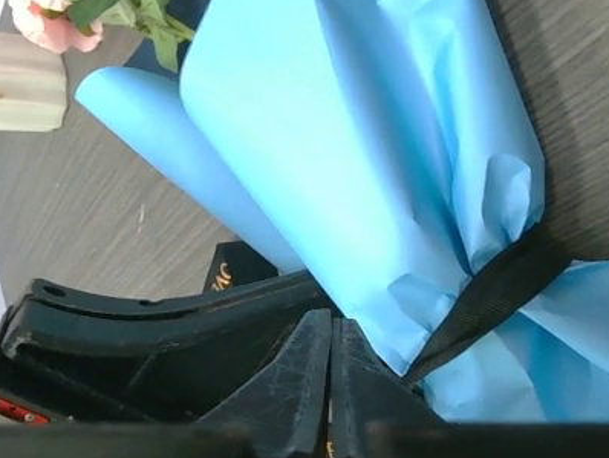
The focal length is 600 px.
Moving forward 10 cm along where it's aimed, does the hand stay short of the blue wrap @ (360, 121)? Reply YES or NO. NO
